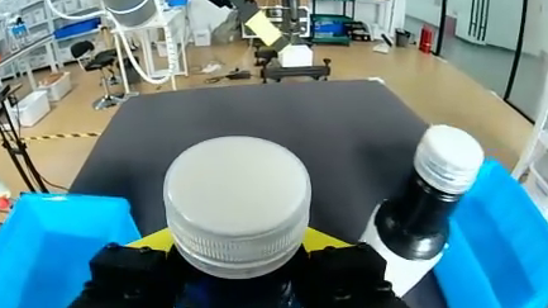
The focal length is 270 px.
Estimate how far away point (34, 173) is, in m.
1.074
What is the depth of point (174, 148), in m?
0.447
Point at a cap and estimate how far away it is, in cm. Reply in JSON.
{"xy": [237, 194], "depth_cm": 7.5}
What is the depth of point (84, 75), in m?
3.060
